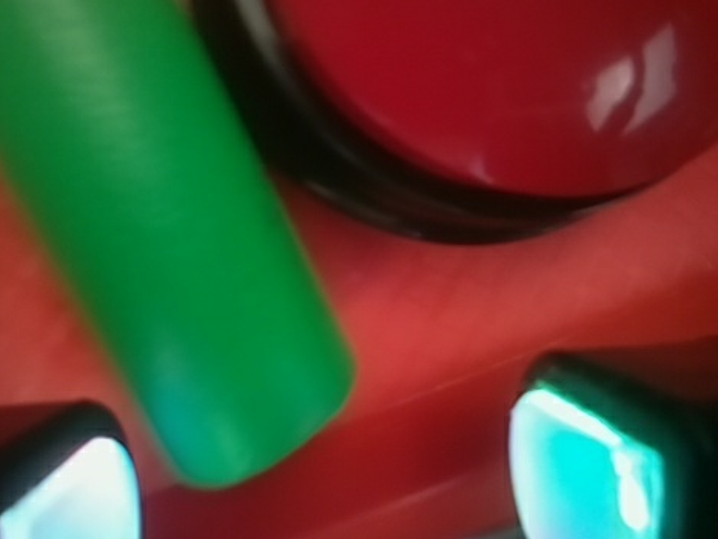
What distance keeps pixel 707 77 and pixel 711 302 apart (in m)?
0.057

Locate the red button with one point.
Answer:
(512, 28)

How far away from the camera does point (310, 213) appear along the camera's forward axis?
0.083 metres

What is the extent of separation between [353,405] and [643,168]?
59 millimetres

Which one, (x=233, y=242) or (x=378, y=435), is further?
(x=378, y=435)

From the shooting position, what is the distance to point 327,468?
0.282ft

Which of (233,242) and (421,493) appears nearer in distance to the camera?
(233,242)

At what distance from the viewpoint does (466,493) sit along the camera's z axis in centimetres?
8.2

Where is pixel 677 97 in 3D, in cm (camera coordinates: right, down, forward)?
(4.0, -2.1, 6.2)

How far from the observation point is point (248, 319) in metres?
0.059

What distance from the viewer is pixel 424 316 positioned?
0.091 meters

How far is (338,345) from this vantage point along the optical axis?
0.067m

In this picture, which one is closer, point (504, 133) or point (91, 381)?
point (504, 133)

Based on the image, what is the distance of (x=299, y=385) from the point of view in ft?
0.200

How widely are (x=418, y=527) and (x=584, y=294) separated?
5.1 centimetres

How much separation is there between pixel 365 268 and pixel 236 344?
1.33 inches

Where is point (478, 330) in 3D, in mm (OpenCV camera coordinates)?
(22, 11, 93)

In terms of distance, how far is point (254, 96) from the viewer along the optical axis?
0.201ft
